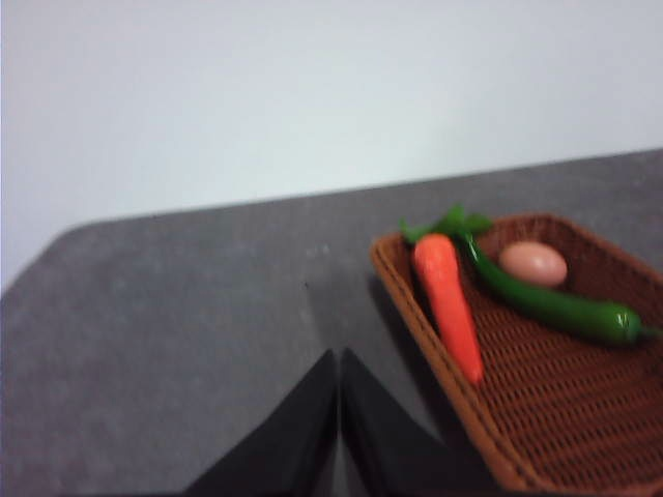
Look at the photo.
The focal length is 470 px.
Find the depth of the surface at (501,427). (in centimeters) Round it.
31

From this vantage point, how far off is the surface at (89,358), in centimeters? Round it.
43

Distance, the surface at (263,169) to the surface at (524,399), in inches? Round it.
21

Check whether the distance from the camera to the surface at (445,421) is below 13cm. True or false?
false

